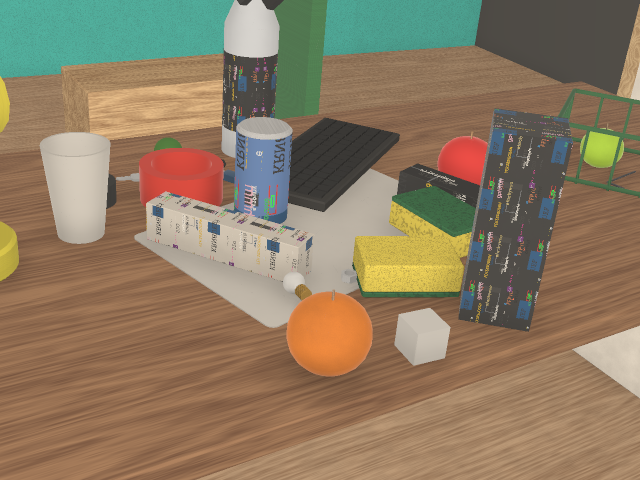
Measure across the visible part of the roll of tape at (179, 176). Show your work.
Real size: about 10.1 cm
Edge pixels: (139, 177), (222, 176)
Size in pixels = sqrt((222 - 139)^2 + (177 - 176)^2) = 83 px
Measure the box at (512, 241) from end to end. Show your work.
Real size: about 21.6 cm
Edge pixels: (497, 325), (535, 114)
Size in pixels = sqrt((535 - 497)^2 + (325 - 114)^2) = 214 px
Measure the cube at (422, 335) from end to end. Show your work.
Real size: about 5.6 cm
Edge pixels: (395, 342), (449, 330)
Size in pixels = sqrt((449 - 395)^2 + (342 - 330)^2) = 55 px
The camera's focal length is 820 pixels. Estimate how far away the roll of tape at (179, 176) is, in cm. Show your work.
Distance = focal length * real size / size in pixels = 820 * 10.1 / 83 = 99.8 cm
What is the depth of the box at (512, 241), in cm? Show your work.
Distance = focal length * real size / size in pixels = 820 * 21.6 / 214 = 82.8 cm
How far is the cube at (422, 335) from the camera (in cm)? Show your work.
Distance = focal length * real size / size in pixels = 820 * 5.6 / 55 = 83.5 cm
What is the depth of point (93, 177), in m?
0.896
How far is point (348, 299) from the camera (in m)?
0.737
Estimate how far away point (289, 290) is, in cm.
86.0
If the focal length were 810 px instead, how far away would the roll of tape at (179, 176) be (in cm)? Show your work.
Distance = focal length * real size / size in pixels = 810 * 10.1 / 83 = 98.6 cm
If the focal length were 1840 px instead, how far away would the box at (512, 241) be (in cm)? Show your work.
Distance = focal length * real size / size in pixels = 1840 * 21.6 / 214 = 185.7 cm
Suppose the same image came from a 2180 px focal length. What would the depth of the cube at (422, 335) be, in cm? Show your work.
Distance = focal length * real size / size in pixels = 2180 * 5.6 / 55 = 222.0 cm
